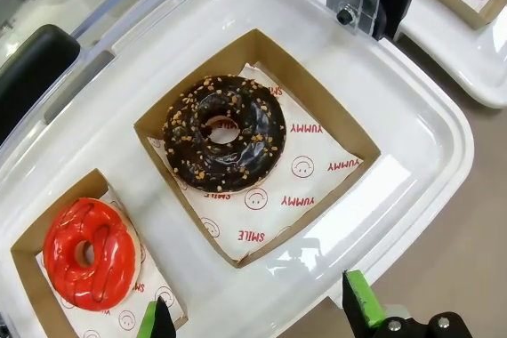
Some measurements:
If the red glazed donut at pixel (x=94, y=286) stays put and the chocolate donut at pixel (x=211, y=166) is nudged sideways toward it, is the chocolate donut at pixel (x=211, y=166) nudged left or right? Left.
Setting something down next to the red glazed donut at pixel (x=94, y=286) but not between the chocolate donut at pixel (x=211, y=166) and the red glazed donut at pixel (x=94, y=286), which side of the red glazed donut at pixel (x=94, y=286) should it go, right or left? Left.
